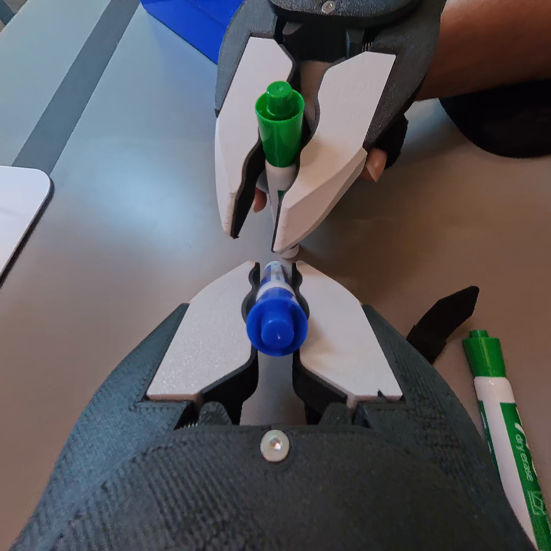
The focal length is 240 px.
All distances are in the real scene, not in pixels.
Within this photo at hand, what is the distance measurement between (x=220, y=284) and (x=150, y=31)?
1.385 feet

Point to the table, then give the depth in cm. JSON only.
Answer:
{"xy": [119, 210], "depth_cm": 22.4}

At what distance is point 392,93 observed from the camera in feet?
0.33

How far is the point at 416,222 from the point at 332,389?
0.18m

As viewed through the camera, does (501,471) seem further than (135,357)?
Yes

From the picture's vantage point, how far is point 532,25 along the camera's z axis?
17.4cm

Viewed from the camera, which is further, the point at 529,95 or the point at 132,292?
the point at 529,95

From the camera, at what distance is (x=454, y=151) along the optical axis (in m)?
0.22

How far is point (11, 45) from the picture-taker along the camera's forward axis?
13.31 inches

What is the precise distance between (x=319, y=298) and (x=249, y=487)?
66 millimetres

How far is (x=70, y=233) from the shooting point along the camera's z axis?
21.8 centimetres

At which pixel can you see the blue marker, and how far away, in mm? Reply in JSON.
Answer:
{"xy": [276, 307], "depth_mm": 69}

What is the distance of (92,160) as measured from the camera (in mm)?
249

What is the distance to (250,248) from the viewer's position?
0.661ft

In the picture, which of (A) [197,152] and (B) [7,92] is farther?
(B) [7,92]

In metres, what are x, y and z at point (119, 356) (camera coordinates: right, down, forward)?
(-0.114, 0.060, 0.176)

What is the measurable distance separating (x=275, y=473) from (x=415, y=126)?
29.9 cm

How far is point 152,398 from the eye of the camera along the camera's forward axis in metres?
0.06

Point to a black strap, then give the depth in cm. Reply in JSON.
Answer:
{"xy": [440, 319], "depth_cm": 15.3}

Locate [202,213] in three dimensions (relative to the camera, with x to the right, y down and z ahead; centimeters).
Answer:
(-6.5, -5.5, 21.8)
